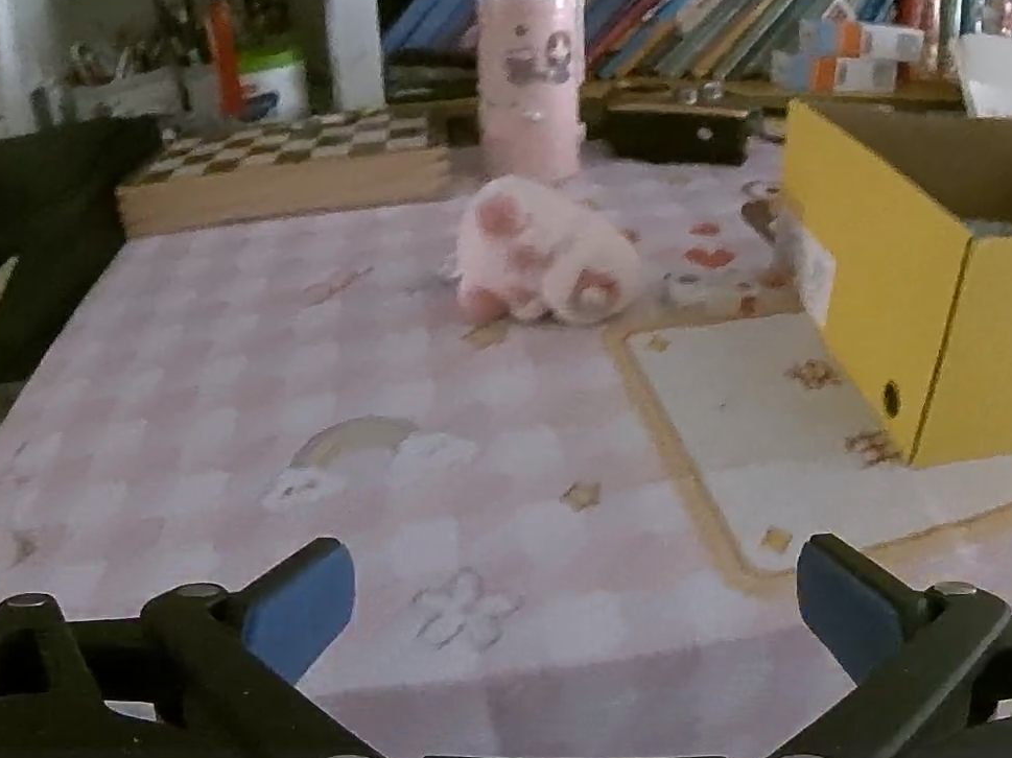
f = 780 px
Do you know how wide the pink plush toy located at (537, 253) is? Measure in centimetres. 7.0 cm
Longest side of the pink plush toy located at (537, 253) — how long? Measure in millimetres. 100 mm
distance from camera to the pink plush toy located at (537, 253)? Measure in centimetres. 41.8 cm
